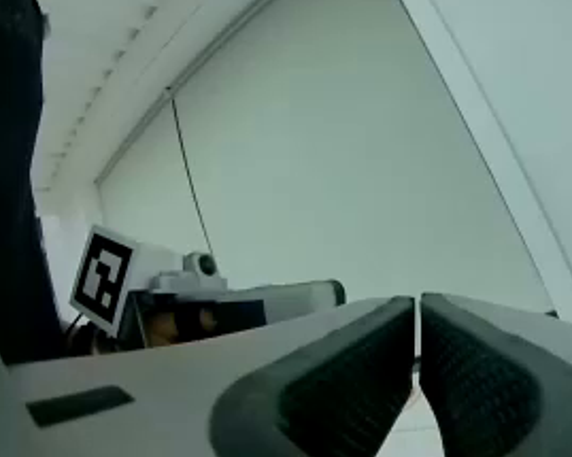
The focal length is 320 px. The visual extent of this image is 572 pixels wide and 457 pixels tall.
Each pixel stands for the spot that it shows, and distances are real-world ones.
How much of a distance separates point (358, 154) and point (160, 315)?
1.225m

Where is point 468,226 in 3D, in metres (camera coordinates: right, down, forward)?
(0.654, 0.019, 1.063)

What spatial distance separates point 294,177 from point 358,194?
36.6cm

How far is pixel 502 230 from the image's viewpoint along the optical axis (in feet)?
3.208

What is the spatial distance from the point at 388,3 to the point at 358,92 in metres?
0.436

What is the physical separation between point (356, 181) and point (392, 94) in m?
0.407

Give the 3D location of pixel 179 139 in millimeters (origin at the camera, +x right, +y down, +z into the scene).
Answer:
(-739, -566, 2254)

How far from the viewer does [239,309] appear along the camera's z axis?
22.6cm

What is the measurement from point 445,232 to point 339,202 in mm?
497

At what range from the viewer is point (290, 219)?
1.654m

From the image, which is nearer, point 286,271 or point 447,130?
point 447,130

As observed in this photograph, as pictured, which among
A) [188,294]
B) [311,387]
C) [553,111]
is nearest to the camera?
[311,387]

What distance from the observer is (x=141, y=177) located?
2651 millimetres

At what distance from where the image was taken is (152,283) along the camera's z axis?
0.787 feet

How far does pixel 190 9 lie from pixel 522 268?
223.5cm

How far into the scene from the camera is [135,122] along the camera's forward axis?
258.0 centimetres

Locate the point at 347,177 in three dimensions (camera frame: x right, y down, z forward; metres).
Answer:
(0.259, -0.217, 1.394)

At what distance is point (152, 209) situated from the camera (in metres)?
2.568

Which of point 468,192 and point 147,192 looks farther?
point 147,192

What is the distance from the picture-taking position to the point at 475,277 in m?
1.078

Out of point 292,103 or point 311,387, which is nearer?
point 311,387

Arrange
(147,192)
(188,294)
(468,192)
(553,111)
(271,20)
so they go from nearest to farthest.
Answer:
1. (188,294)
2. (553,111)
3. (468,192)
4. (271,20)
5. (147,192)

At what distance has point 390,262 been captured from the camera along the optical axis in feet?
4.310
